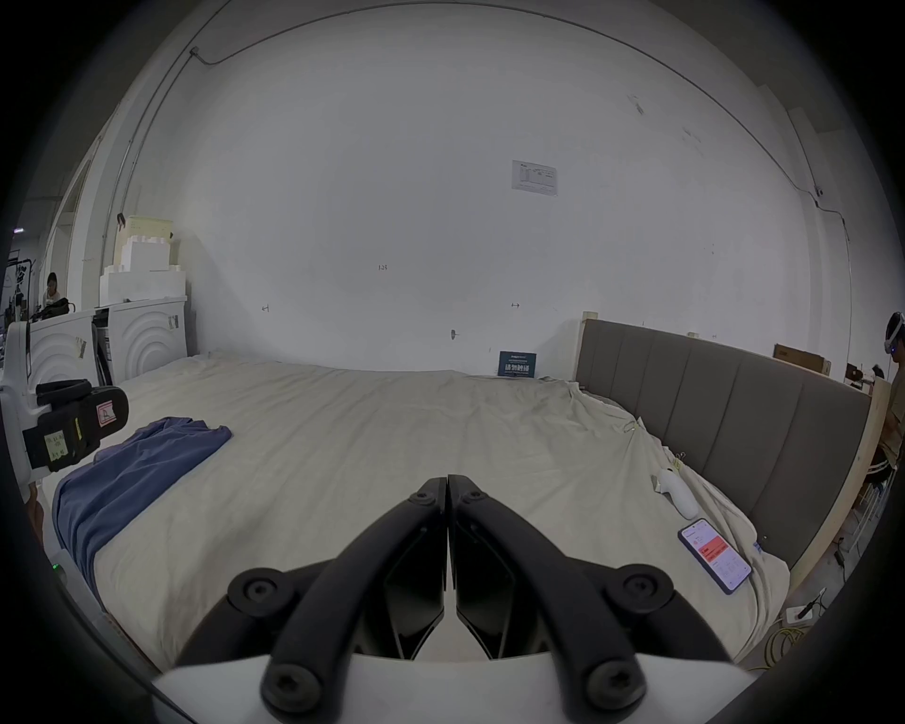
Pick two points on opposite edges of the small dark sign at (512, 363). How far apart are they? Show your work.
True span: about 17.7 cm
Edge pixels: (498, 363), (535, 365)
Span in the image = sqrt((535 - 498)^2 + (365 - 363)^2) = 37 px
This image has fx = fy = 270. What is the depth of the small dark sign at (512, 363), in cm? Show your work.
Depth = focal length * true span / span in the image = 270 * 17.7 / 37 = 129.2 cm
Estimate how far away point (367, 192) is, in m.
1.041
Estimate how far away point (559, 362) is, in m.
1.229
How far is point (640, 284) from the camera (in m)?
1.143
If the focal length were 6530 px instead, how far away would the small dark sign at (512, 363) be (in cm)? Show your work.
Depth = focal length * true span / span in the image = 6530 * 17.7 / 37 = 3123.8 cm
